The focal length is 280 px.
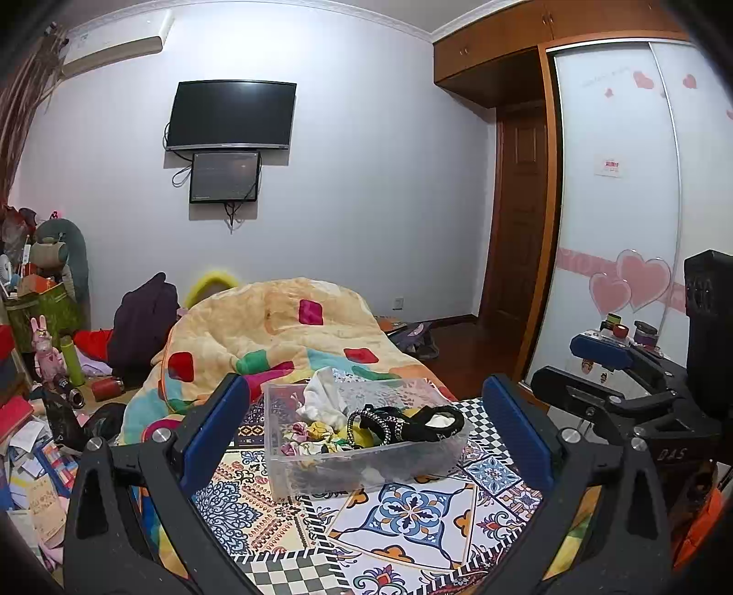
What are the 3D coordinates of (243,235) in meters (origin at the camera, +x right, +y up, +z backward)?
(-0.736, 0.360, -1.529)

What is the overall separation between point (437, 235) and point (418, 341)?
34.61 inches

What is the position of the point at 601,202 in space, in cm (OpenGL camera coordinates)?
(106.2, 42.3, -89.3)

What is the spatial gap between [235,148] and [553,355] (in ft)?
6.74

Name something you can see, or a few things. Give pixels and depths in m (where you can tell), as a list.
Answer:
- bunched yellow quilt [274,333]: 0.826 m
- wardrobe [614,256]
- white cloth [323,401]: 0.369 m
- clear plastic bin [366,462]
- patterned tile cloth [412,517]: 0.244 m

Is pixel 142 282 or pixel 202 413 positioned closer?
pixel 202 413

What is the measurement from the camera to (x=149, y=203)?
3.937 ft

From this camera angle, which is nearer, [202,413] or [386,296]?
[202,413]

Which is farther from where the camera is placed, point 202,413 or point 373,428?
point 373,428

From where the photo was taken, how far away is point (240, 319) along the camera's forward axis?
82.6cm

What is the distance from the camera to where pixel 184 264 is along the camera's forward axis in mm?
1408

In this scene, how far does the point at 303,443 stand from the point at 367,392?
0.800ft

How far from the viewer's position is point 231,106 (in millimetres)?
1192

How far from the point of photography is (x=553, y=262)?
46.85 inches

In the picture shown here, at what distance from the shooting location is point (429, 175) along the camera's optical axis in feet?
6.42

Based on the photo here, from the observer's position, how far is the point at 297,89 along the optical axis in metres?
1.37

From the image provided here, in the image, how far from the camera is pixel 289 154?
4.915 feet

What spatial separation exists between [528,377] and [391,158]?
1658 millimetres
